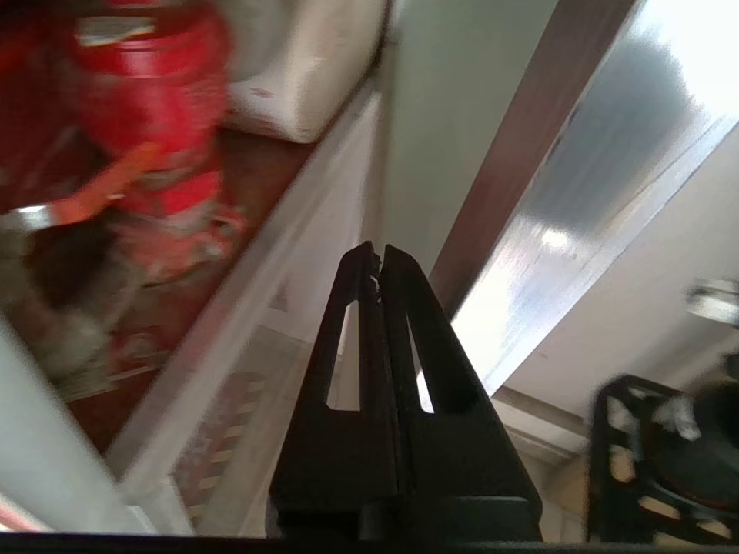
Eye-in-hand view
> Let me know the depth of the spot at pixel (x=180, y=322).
41.1cm.
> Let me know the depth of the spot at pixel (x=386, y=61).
69.2cm.
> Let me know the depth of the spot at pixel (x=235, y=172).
51.0cm.
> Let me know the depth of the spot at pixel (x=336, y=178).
61.8cm.
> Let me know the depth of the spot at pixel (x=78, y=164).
32.0cm.
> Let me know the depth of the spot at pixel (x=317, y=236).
62.2cm.
